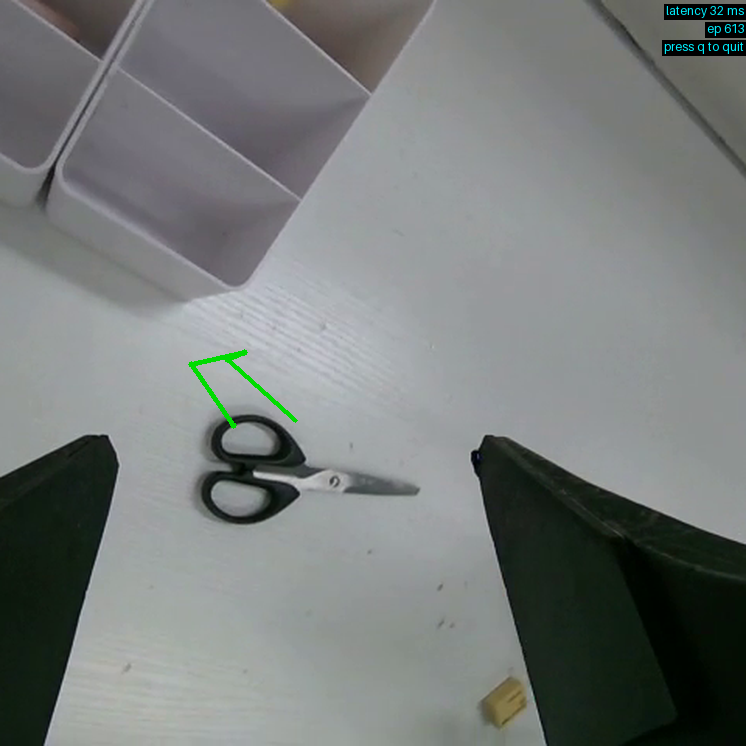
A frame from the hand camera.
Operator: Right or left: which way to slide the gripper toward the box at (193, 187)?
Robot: Left.
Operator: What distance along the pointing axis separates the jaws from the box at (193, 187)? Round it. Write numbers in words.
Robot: Seven inches.
